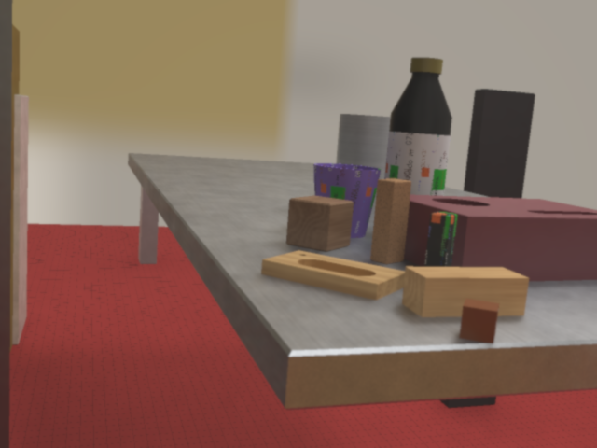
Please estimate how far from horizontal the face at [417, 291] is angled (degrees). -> 90
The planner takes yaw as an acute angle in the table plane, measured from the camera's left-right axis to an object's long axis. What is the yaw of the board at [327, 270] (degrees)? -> 32
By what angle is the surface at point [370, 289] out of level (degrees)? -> 90
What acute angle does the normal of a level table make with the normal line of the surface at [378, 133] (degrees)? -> 90
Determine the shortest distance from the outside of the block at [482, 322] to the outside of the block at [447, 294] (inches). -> 0.9
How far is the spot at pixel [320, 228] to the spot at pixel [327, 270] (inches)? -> 3.6
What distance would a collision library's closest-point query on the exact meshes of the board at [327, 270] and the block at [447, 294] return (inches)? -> 0.6
